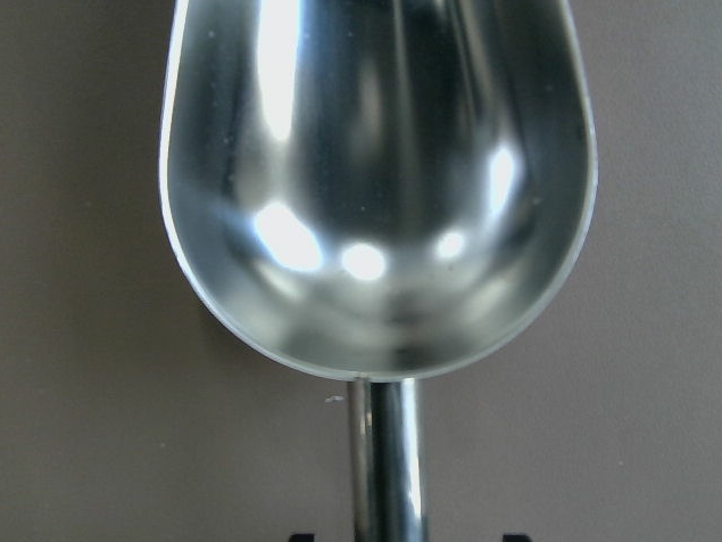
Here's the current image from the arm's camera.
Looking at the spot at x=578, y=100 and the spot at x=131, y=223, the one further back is the spot at x=131, y=223.
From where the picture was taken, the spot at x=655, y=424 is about 176 mm away.
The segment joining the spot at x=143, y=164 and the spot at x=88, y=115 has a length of 22 mm.
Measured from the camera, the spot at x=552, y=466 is 179 mm away.
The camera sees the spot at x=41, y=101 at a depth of 159 mm.
